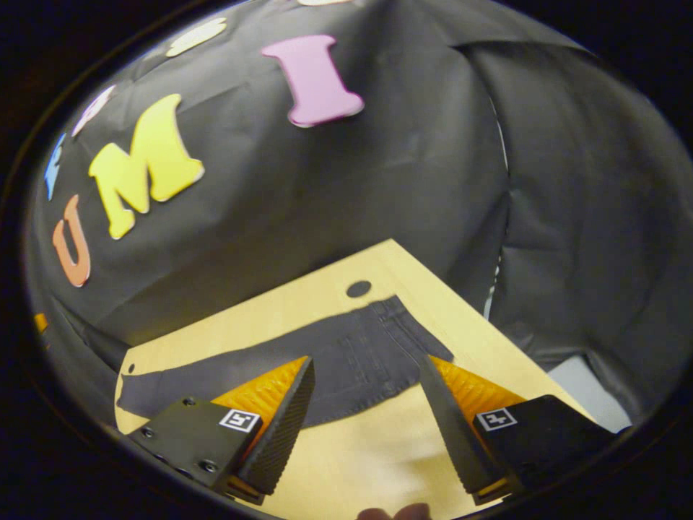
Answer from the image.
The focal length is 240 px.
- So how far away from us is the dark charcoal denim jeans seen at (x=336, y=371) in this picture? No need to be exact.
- About 28 centimetres
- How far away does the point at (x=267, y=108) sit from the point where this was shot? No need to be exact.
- About 36 centimetres
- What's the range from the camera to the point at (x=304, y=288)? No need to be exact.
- About 53 centimetres
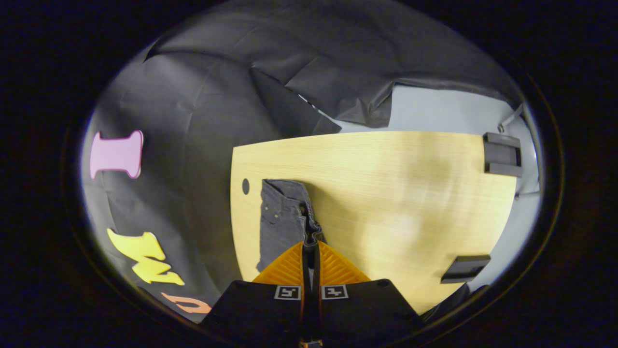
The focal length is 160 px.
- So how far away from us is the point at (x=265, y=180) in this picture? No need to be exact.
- About 37 centimetres
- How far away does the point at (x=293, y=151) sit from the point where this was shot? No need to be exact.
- About 32 centimetres
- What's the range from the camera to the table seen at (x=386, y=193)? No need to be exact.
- About 20 centimetres
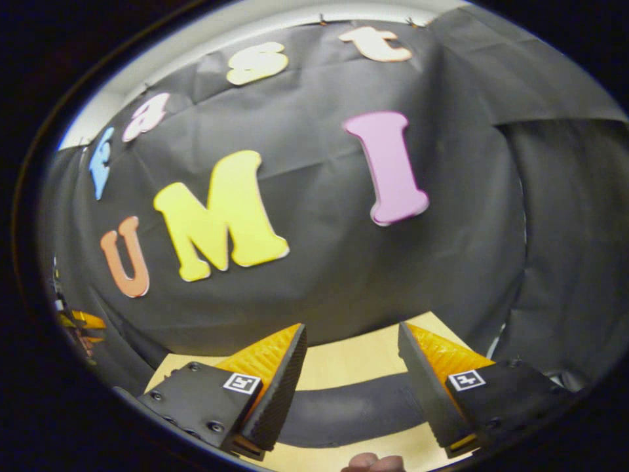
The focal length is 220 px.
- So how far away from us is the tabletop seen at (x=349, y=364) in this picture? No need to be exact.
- About 46 centimetres
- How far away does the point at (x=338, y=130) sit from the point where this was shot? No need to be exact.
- About 47 centimetres
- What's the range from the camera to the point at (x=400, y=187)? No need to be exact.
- About 47 centimetres
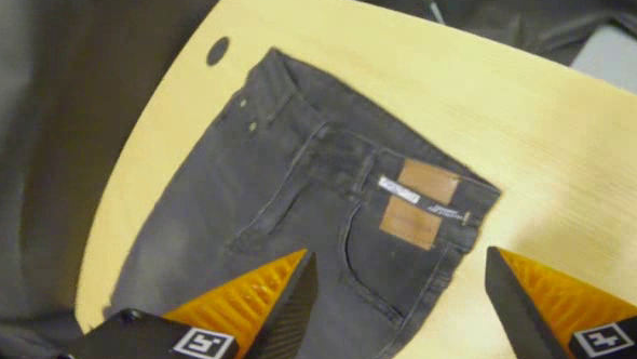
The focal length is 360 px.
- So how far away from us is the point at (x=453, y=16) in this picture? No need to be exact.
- About 87 centimetres
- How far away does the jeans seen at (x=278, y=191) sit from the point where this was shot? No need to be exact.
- About 29 centimetres
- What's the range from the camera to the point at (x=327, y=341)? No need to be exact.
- About 24 centimetres
